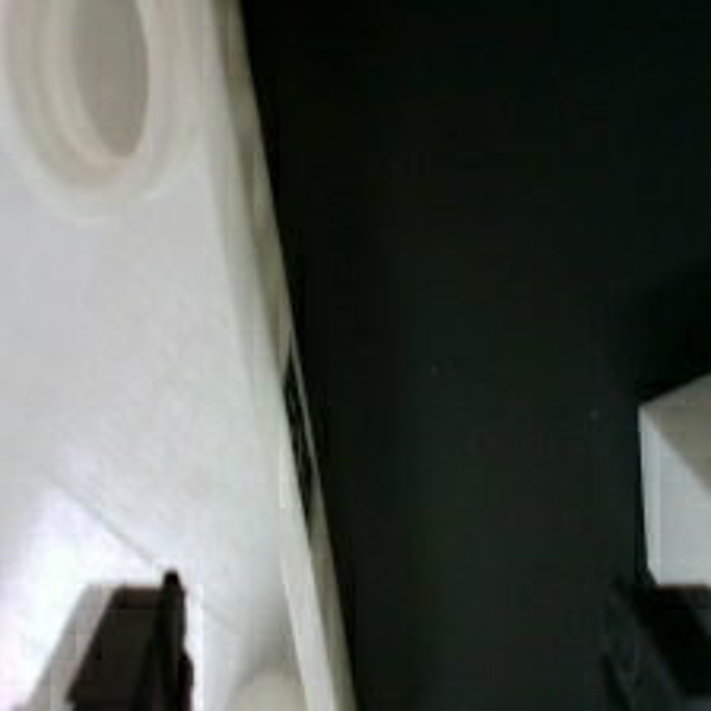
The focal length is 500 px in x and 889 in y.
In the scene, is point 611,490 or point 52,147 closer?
point 52,147

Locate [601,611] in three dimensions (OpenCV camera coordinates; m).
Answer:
(0.073, 0.045, 0.153)

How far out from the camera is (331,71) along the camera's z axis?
0.121m

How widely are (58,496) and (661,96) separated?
0.167 metres

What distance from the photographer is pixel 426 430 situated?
139 millimetres

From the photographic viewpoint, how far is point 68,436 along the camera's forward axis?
0.132 m

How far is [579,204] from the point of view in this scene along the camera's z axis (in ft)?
0.427

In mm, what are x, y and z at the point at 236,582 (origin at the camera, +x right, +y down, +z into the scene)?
(-35, 37, 142)

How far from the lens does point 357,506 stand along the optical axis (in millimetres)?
142

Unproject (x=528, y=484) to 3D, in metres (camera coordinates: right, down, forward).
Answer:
(0.048, 0.022, 0.144)

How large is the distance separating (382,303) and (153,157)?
0.193 feet

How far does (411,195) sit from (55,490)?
0.104 m

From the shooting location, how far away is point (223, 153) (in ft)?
0.384

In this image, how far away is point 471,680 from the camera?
6.09 inches

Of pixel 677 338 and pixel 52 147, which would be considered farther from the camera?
pixel 677 338

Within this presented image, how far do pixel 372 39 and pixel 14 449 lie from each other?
11.0 cm

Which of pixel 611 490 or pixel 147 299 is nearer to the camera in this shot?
pixel 147 299

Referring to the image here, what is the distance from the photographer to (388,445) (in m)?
0.140

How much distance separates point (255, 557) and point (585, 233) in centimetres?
10.2

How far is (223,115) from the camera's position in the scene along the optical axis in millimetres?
116

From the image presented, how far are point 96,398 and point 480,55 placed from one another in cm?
10.8
